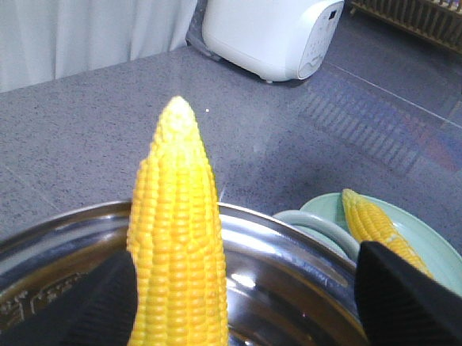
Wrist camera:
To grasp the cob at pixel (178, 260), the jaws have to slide left.
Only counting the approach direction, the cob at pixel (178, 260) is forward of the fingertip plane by 3.1 cm.
